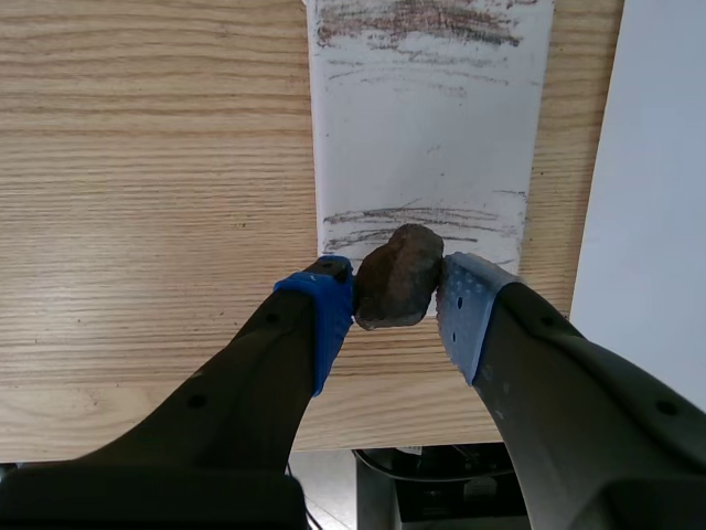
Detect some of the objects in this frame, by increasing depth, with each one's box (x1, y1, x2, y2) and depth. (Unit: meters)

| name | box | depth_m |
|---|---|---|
| white paper sheet | [307, 0, 553, 272] | 0.112 |
| white paper sheet | [571, 0, 706, 410] | 0.151 |

